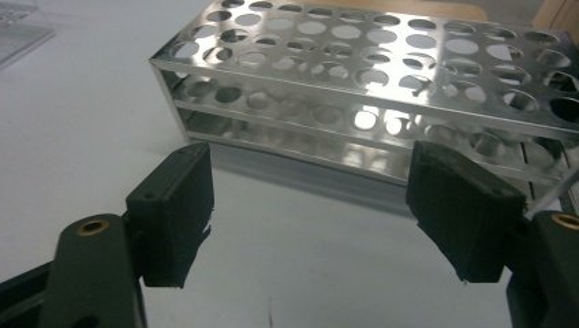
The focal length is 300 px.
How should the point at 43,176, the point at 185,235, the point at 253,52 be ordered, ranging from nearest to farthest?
the point at 185,235, the point at 253,52, the point at 43,176

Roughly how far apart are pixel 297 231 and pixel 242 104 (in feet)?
0.293

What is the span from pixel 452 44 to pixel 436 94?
5.6 centimetres

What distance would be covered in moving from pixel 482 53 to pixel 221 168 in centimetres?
18.2

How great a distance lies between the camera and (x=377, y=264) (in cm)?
16.9

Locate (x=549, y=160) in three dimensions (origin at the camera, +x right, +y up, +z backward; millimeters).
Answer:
(138, 2, -156)

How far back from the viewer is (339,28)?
0.652 ft

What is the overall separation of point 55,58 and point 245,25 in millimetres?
264

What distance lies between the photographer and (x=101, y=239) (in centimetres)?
6.3

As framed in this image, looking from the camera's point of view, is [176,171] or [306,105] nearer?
[176,171]

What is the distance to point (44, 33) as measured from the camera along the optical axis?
35.5cm

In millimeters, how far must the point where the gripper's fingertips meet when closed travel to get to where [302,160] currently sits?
110

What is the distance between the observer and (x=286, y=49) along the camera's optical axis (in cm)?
18.0

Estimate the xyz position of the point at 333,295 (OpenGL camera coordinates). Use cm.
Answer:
(2.4, -7.1, -15.9)

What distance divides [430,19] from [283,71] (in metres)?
0.116

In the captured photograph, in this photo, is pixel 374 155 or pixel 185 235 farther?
pixel 374 155

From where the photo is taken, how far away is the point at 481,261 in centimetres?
7.5

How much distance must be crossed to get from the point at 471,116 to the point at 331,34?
9.8cm

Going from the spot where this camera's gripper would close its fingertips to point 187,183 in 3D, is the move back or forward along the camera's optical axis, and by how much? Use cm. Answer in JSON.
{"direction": "back", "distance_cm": 3.2}

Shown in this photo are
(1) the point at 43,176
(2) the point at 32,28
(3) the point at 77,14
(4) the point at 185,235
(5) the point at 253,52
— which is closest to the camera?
(4) the point at 185,235

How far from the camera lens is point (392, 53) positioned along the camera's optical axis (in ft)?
0.575

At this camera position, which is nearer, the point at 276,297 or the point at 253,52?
the point at 276,297

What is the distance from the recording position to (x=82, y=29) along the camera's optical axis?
37.3 cm

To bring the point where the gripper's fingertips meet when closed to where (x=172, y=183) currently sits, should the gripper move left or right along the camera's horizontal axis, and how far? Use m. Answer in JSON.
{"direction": "left", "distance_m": 0.038}

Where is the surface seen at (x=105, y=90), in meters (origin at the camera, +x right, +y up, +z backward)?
(-0.178, 0.071, -0.286)

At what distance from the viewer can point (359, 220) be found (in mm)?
188

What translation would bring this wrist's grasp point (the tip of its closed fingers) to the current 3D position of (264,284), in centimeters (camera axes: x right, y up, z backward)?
(-2.3, -6.1, -5.2)
